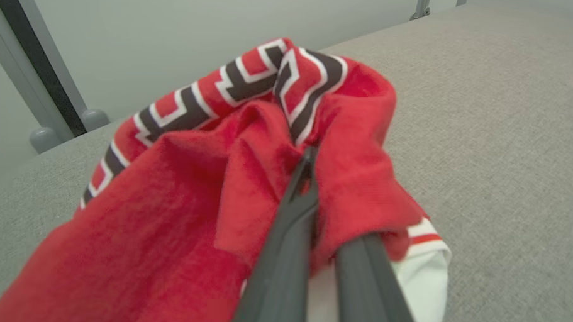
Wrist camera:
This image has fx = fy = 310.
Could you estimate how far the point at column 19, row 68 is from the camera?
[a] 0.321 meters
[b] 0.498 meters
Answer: b
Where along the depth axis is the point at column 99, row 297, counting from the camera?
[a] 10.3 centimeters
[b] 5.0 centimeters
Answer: a
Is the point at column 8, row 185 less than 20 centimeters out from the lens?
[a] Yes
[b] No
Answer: b
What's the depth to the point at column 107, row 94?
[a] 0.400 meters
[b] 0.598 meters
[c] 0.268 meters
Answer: b
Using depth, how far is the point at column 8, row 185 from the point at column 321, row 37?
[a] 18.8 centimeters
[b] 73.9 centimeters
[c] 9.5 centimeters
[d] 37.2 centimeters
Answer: b
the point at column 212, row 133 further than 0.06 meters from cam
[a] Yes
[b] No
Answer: a
